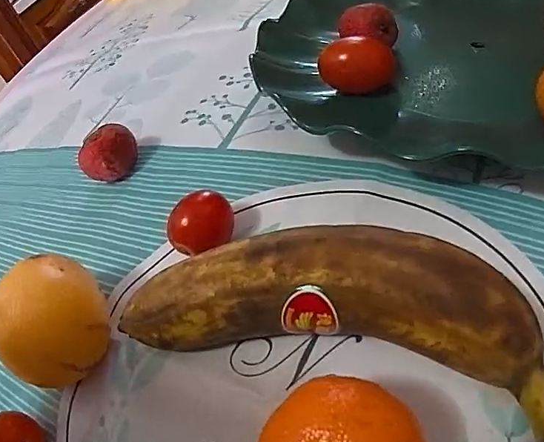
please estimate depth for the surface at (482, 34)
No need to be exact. Its depth is about 237 millimeters.
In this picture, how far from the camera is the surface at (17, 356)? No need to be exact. 146 millimeters, roughly.
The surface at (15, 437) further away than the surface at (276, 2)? No
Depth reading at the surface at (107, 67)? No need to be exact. I'd estimate 384 millimeters.
